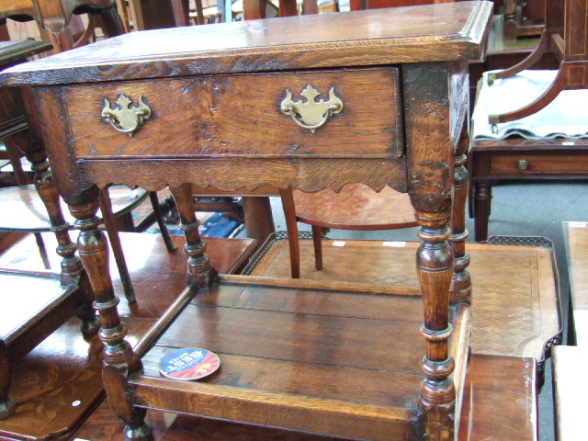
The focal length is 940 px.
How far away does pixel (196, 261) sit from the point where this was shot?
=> ~1.88 meters
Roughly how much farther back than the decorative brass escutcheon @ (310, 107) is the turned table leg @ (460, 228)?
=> ~0.35 meters
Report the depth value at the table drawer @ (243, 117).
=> ~1.38 meters
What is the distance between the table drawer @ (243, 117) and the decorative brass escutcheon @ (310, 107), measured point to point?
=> ~0.11 meters
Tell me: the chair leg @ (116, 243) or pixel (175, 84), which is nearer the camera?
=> Pixel (175, 84)
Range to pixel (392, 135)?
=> ~1.33 meters
